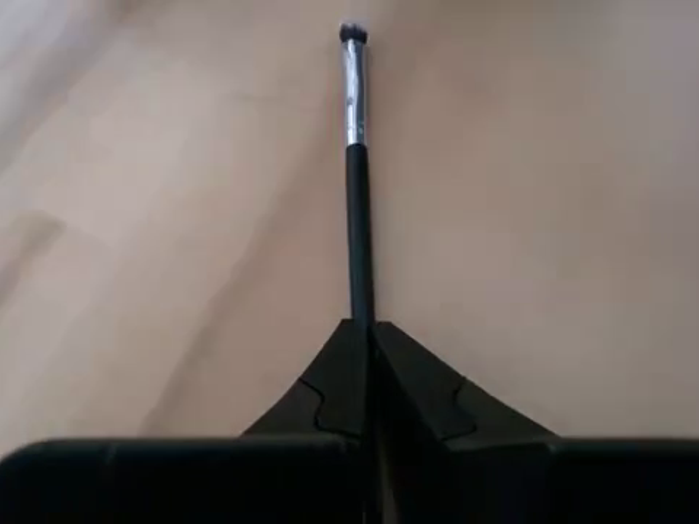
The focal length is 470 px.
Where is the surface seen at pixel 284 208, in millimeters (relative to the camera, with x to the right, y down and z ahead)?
(-13, -11, 95)

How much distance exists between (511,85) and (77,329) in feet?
0.35

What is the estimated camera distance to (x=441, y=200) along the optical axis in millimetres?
93

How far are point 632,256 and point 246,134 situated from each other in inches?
3.10

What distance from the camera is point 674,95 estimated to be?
0.09 metres

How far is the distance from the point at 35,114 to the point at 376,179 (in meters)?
0.10

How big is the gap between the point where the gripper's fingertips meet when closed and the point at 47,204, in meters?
0.09

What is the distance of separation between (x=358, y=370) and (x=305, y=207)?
1.37 inches

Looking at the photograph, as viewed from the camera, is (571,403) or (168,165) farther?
(168,165)

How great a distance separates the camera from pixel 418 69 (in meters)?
0.10

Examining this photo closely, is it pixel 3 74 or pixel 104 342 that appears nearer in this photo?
pixel 104 342

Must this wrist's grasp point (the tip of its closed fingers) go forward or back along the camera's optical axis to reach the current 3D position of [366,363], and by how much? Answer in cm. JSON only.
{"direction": "back", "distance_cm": 2.7}

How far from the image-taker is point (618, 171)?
3.45 inches

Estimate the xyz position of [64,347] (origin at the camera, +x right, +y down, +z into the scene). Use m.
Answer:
(-0.063, 0.019, 0.101)

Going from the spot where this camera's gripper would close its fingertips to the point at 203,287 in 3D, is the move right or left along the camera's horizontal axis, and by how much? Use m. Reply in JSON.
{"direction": "left", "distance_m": 0.035}

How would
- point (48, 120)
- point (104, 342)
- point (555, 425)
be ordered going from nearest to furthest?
point (555, 425) → point (104, 342) → point (48, 120)

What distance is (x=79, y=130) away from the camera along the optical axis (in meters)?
0.12

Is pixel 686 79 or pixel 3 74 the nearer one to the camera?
pixel 686 79

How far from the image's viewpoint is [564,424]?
0.08 m

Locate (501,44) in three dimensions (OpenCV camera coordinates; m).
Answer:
(0.032, -0.046, 0.101)

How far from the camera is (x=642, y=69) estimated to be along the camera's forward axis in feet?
0.30

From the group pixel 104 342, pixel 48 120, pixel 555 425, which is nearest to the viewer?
pixel 555 425

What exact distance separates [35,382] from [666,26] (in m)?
0.15

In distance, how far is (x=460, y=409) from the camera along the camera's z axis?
2.59 inches

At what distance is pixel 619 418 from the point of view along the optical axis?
2.98 inches

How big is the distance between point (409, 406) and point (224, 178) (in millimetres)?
61

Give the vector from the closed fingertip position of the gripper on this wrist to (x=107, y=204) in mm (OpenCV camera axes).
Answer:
(-64, -34, 1)
